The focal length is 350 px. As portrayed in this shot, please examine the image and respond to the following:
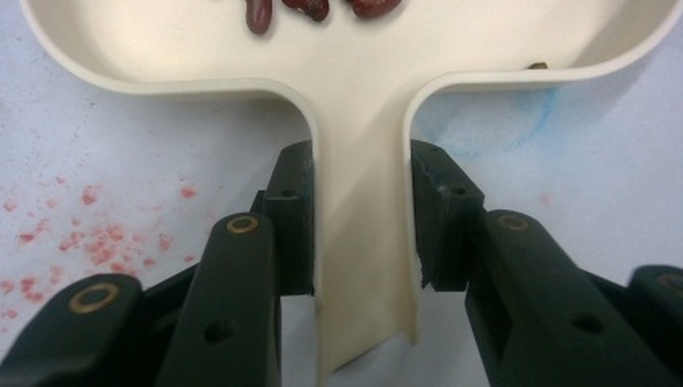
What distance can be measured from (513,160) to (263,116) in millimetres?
79

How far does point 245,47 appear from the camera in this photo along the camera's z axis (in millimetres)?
102

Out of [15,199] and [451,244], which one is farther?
[15,199]

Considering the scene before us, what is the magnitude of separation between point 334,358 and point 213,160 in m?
0.070

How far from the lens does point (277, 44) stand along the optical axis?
0.333ft

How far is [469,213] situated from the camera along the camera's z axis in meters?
0.072

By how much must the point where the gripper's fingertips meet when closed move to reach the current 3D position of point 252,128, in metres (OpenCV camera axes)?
(-0.033, -0.016, 0.003)

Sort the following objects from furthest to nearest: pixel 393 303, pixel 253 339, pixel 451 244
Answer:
pixel 393 303 > pixel 451 244 > pixel 253 339

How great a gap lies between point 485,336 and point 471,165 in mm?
57

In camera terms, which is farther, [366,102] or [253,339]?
[366,102]

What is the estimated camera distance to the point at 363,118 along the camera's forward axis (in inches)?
3.97

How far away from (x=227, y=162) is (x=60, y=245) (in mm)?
63

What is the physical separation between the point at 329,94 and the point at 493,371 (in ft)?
0.259

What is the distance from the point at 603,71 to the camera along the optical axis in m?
0.085

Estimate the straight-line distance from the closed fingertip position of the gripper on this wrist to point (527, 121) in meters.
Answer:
0.056

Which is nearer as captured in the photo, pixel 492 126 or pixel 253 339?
pixel 253 339

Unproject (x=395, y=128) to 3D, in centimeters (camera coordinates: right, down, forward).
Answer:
(1.5, -1.9, 10.0)

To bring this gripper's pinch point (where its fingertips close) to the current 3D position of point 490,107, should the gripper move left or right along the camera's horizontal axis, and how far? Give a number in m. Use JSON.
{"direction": "right", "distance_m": 0.042}

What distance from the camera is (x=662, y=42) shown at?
107mm

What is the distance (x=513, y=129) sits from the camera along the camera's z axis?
109 mm

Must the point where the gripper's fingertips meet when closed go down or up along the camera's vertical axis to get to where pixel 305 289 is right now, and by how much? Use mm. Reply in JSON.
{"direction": "down", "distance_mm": 26}

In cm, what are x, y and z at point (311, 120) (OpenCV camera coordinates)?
(-0.8, -1.9, 9.0)

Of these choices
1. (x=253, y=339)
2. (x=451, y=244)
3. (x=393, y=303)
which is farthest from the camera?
(x=393, y=303)

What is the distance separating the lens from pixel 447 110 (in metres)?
0.105

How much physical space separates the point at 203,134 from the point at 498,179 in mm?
95

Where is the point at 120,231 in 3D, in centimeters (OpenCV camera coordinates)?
(-7.2, 1.2, 11.3)

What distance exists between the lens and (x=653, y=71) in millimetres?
107
